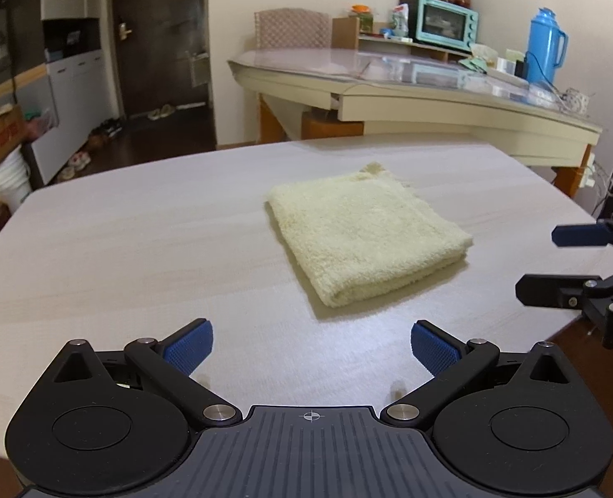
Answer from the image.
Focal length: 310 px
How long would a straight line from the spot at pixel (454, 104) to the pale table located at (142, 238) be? Around 51 cm
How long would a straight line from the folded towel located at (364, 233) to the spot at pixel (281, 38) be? Around 167 cm
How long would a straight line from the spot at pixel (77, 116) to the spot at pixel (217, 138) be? Around 138 cm
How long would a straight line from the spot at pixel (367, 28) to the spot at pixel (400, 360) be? Around 191 cm
